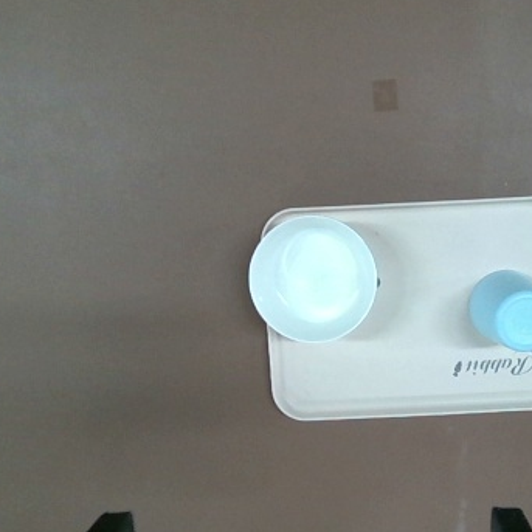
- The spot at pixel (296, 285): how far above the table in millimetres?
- It's 21 mm up.
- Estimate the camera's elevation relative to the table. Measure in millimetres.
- The camera is at 608 mm.
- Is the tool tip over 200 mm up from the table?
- yes
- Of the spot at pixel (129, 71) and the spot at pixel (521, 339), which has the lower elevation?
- It's the spot at pixel (129, 71).
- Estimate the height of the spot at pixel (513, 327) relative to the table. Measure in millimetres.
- It's 87 mm up.
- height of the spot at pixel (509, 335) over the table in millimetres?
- It's 87 mm up.
